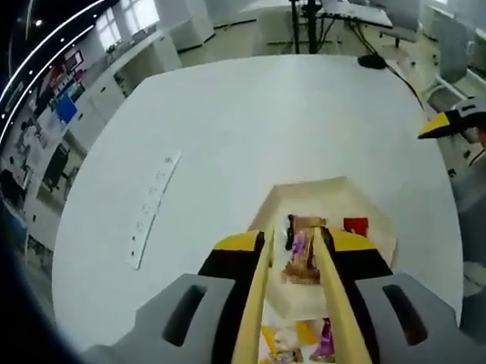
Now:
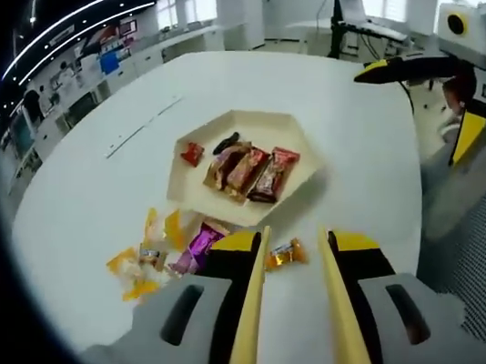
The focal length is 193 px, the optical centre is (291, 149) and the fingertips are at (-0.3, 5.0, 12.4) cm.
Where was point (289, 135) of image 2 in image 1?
[345, 196]
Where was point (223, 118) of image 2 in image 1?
[267, 200]
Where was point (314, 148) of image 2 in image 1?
[378, 208]
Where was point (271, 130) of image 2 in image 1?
[323, 195]
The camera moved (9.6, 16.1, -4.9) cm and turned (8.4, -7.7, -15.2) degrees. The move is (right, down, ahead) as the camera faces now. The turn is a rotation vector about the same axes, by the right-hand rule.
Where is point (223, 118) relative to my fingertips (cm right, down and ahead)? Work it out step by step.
Match in image 1: (267, 200)
Lens distortion: small
Corrected for the turn = (267, 200) rotated by (-8.4, 7.7, 15.2) degrees = (275, 225)
Shift in y = 225 - 118 = 107 px
Pixels from centre = 225 - 149 = 76 px
Depth = (focal length · move down - pixels from centre · move ahead) / shift = (193 · 16.1 - 76 · (-4.9)) / 107 = (3107.3 - (-372.4)) / 107 = 3479.7 / 107 = 32.5 cm
Right of the camera ≈ -12.2 cm
Down from the camera ≈ -5.6 cm
Offset = (right, down, depth) - fingertips = (-12.2, -5.6, 32.5) - (-0.3, 5.0, 12.4) = (-11.9, -10.6, 20.1) cm
Between the fingers? no
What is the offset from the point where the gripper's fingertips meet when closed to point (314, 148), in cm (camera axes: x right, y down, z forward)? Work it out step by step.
Match in image 1: (378, 208)
Lens distortion: too large to triangulate
Estimated depth ≈ 25.0 cm
Right of the camera = (x - centre x) · depth / focal length = (314 - 291) · 25.0 / 193 = 3.0 cm
Down from the camera = (y - centre y) · depth / focal length = (148 - 149) · 25.0 / 193 = -0.1 cm
Offset = (right, down, depth) - fingertips = (3.0, -0.1, 25.0) - (-0.3, 5.0, 12.4) = (3.3, -5.1, 12.6) cm
Between the fingers? no
